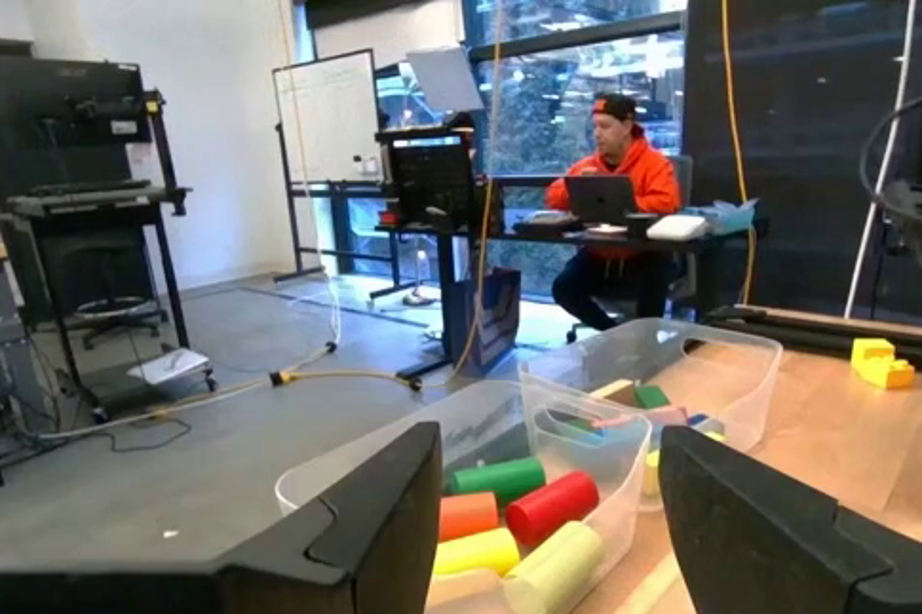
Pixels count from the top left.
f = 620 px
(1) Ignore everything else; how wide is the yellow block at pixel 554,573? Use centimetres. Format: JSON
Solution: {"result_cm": 3.2}
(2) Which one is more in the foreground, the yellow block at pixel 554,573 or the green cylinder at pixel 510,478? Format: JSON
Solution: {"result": "yellow block"}
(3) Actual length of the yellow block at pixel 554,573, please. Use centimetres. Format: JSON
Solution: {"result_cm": 6.4}
